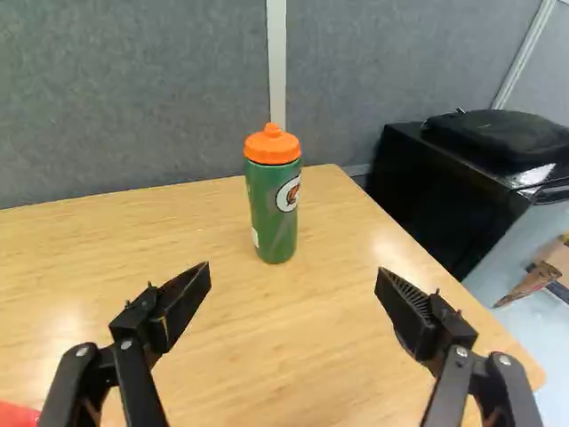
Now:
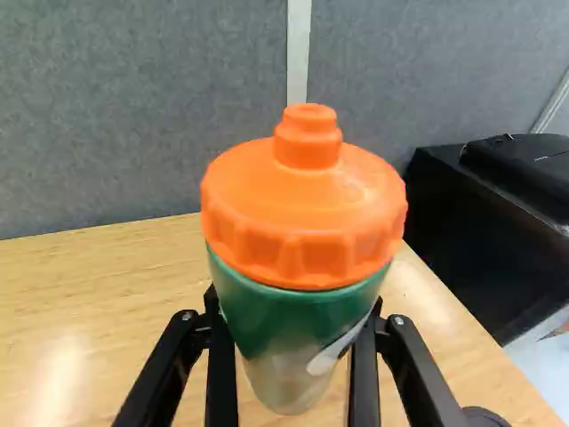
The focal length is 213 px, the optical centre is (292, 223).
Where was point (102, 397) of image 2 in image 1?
[122, 304]
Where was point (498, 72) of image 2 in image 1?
[452, 57]
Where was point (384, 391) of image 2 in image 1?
[345, 294]
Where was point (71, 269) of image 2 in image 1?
[86, 224]
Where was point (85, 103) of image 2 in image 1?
[98, 82]
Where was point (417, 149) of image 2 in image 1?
[385, 126]
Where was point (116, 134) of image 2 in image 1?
[122, 110]
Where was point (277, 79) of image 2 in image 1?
[260, 62]
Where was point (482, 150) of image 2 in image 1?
[439, 124]
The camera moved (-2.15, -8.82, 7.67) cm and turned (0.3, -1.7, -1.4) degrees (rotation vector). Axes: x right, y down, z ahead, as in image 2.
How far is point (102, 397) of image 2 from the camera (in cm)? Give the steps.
Same point in image 1: (122, 304)
Lens distortion: too large to triangulate
Depth ≈ 24.0 cm
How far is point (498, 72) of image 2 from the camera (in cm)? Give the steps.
Same point in image 1: (452, 57)
Lens distortion: too large to triangulate
Depth ≈ 51.2 cm
